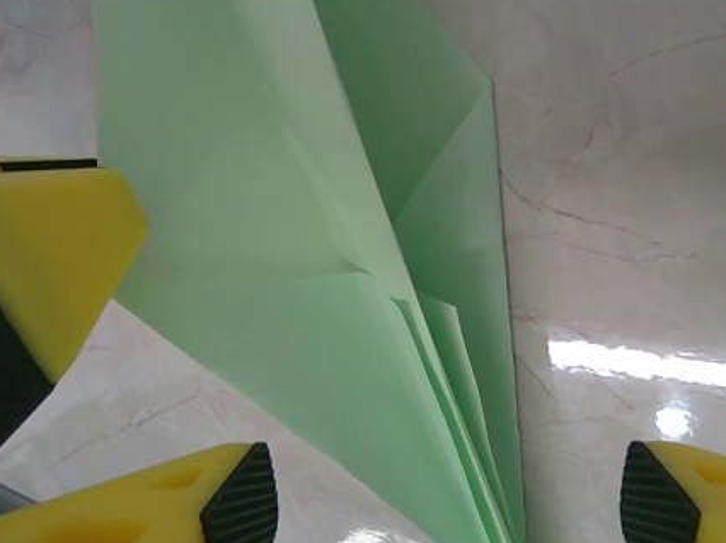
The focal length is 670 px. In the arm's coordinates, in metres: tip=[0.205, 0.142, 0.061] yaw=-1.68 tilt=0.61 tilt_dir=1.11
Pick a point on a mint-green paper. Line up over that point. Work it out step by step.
Mint-green paper: at (268, 271)
Where the gripper would land: (592, 335)
Error right in the image: about -0.073 m
Error up in the image: about 0.006 m
Image right, in the arm's axes = (cos(yaw), sin(yaw)) = (cos(-1.68), sin(-1.68)) = (-0.109, -0.994)
Image up, in the arm's axes = (-sin(yaw), cos(yaw)) = (0.994, -0.109)
Move = error right * image right + error up * image up = -0.073 * (-0.109, -0.994) + 0.006 * (0.994, -0.109) = (0.014, 0.072) m
New position = tip + move = (0.205, 0.142) + (0.014, 0.072) = (0.219, 0.214) m
Distance to move = sqrt(0.014^2 + 0.072^2) = 0.073 m
Lined up already (within 0.02 m)? 0.073 >= 0.02, so no
